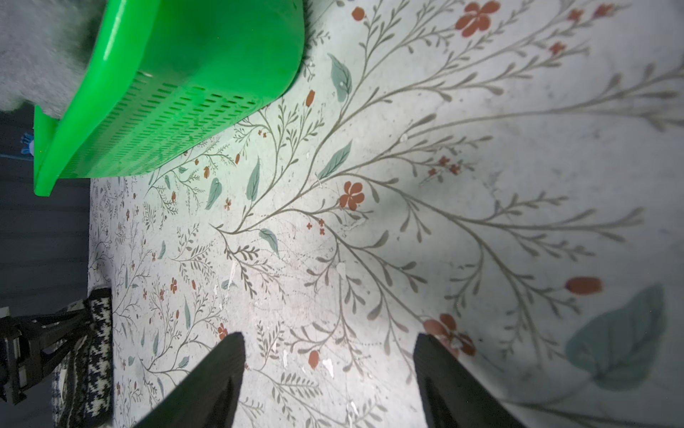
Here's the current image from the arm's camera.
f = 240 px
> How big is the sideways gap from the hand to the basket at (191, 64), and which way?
It comes to 6.9 centimeters to the left.
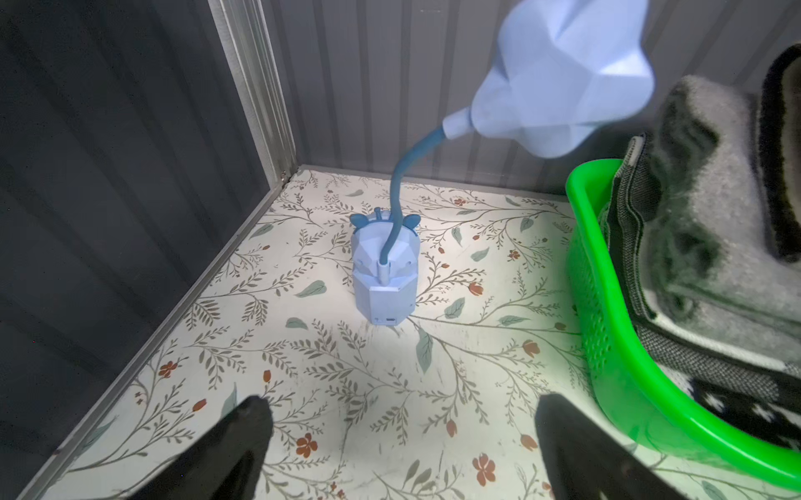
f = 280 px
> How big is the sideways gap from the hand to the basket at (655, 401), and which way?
It comes to 13.0 centimeters to the right.
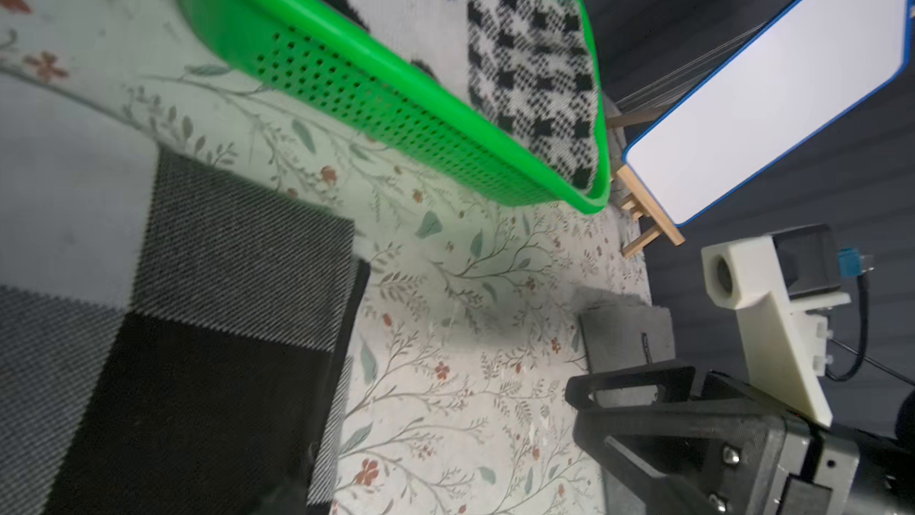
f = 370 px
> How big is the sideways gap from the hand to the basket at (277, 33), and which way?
It comes to 9.5 centimeters to the left.
